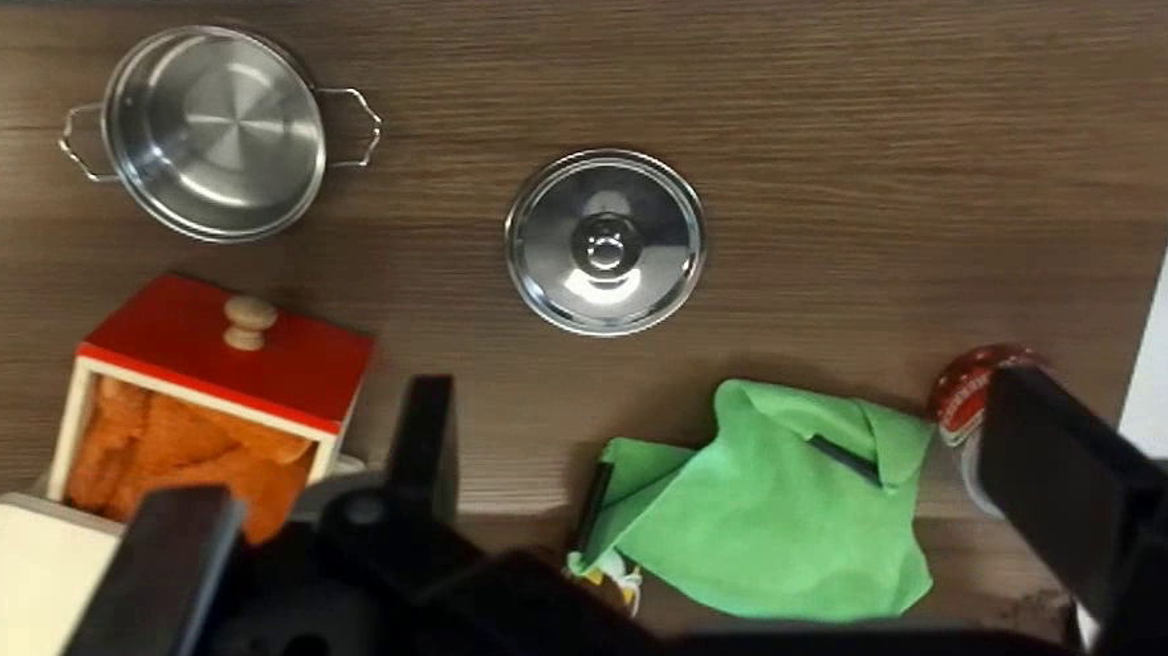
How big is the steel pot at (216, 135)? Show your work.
Real size ≈ 10.1 cm
Edge pixels: (153, 217), (267, 39)
Apparent size = √((267 − 153)² + (217 − 39)²) = 211 px
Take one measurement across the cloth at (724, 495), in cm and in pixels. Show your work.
Real size ≈ 17.8 cm
Edge pixels: (605, 475), (913, 528)
Apparent size = √((913 − 605)² + (528 − 475)²) = 313 px
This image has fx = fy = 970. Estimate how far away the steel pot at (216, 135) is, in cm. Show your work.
Distance from the camera = focal length × real size ÷ apparent size = 970 × 10.1 ÷ 211 = 46.4 cm
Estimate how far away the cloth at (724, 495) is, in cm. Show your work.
Distance from the camera = focal length × real size ÷ apparent size = 970 × 17.8 ÷ 313 = 55.2 cm
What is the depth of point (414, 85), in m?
0.473
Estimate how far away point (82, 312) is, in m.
0.533
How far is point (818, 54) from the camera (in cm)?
45.4
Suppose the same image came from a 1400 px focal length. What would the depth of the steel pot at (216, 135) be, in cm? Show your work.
Distance from the camera = focal length × real size ÷ apparent size = 1400 × 10.1 ÷ 211 = 67.0 cm
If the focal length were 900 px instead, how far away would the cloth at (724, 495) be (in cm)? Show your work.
Distance from the camera = focal length × real size ÷ apparent size = 900 × 17.8 ÷ 313 = 51.2 cm
